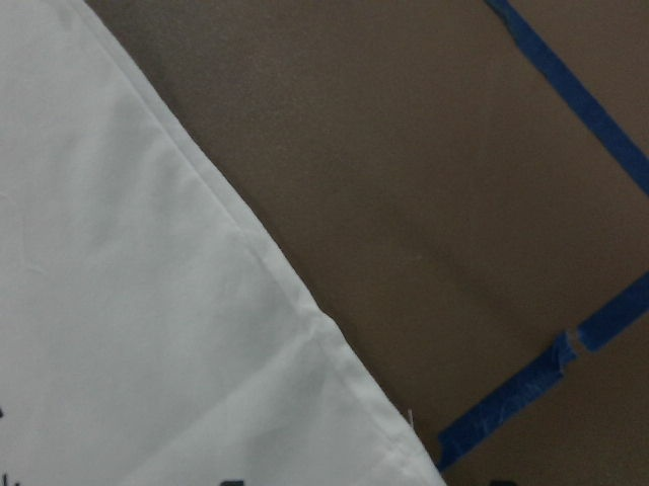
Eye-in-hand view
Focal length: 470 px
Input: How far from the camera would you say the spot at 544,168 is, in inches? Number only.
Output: 6.9
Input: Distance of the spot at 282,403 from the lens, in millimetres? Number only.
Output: 159
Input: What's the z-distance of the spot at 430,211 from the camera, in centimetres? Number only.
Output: 17.3
